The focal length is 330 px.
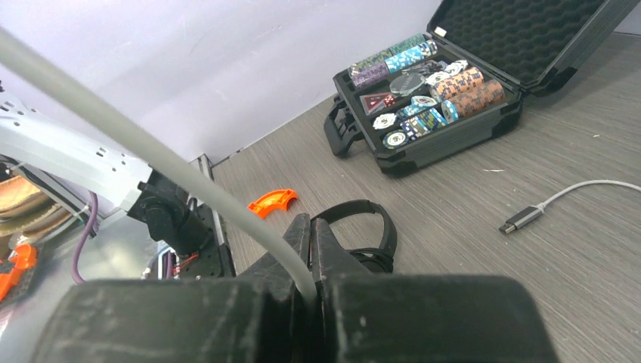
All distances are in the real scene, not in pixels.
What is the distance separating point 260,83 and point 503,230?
60.3 centimetres

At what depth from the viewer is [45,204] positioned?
2.489ft

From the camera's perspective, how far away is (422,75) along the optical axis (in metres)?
0.547

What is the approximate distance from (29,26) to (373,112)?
0.622 meters

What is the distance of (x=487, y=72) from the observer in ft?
1.602

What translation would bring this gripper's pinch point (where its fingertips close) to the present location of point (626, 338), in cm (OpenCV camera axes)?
(25.0, 10.4, 11.0)

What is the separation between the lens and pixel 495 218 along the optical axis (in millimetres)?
377

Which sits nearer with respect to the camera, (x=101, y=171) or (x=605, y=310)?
(x=605, y=310)

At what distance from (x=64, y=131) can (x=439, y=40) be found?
0.628 m

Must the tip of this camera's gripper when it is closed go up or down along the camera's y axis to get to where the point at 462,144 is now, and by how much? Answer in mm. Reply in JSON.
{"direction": "up", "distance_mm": 76}

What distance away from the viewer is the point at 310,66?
0.786 meters

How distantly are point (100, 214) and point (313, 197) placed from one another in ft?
1.832

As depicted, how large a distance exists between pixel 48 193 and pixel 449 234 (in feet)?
2.622

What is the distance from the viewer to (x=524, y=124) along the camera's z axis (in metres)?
0.459

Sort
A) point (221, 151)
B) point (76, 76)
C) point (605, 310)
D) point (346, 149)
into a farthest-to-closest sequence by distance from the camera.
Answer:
1. point (221, 151)
2. point (76, 76)
3. point (346, 149)
4. point (605, 310)

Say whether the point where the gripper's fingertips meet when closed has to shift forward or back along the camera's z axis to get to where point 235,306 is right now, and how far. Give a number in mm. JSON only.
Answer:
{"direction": "back", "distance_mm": 117}

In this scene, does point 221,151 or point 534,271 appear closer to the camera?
point 534,271

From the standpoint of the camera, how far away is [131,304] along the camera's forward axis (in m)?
0.033

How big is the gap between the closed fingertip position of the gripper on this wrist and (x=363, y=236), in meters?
0.298

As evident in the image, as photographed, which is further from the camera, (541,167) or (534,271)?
(541,167)

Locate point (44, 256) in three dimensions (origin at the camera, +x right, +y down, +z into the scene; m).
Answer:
(-0.638, 0.167, 0.760)

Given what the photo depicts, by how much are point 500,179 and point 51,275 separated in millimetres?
871

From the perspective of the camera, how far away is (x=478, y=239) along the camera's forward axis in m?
0.368

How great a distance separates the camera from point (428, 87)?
526 millimetres

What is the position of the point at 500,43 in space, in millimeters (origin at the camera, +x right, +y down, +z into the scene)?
(289, -224, 511)

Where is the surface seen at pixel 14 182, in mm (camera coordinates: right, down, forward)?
(-724, -7, 776)

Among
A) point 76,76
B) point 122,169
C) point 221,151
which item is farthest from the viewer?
point 221,151
